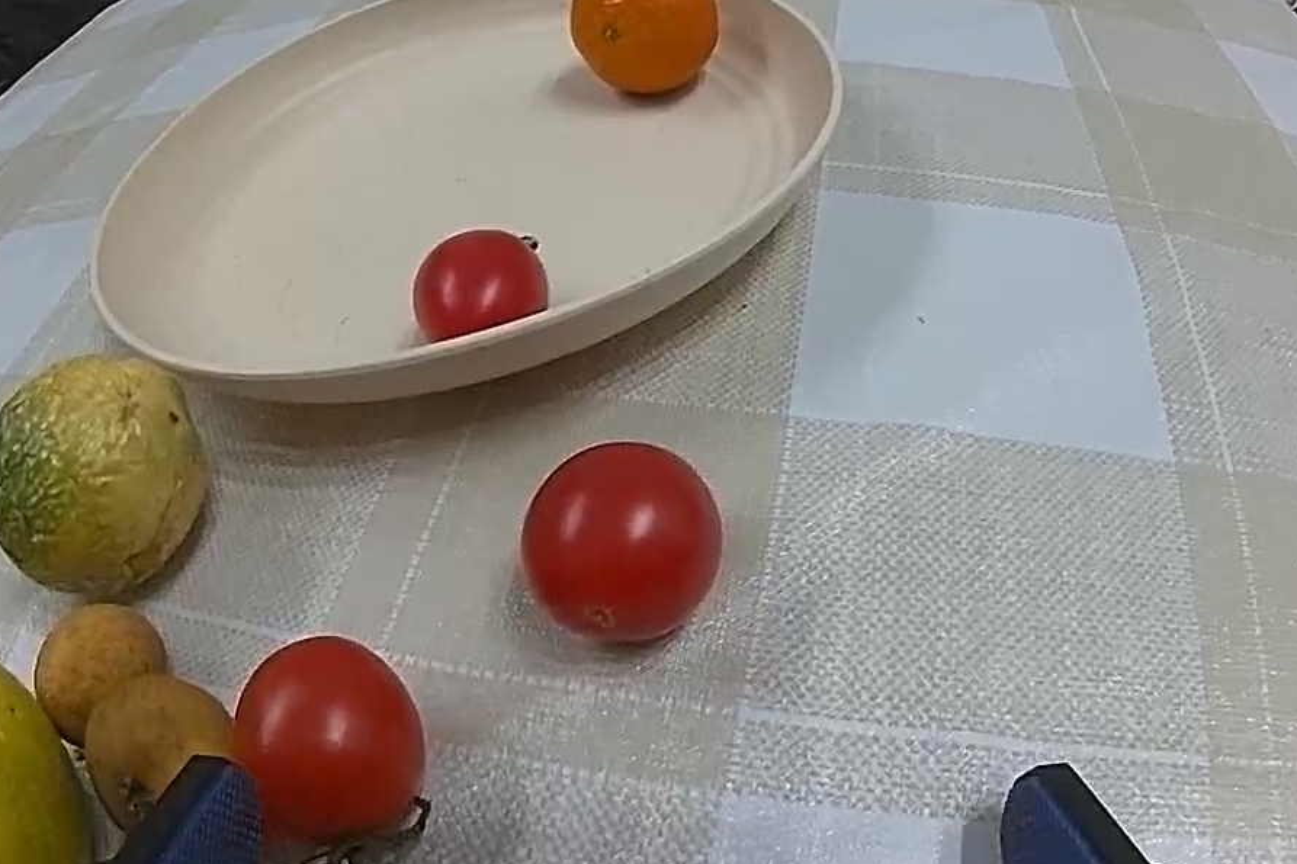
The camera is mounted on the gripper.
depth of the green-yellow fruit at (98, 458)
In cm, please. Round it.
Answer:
13 centimetres
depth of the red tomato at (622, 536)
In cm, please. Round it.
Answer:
12 centimetres
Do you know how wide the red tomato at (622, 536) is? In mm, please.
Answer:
29 millimetres
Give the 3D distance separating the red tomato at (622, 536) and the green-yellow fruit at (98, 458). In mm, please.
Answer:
93 millimetres
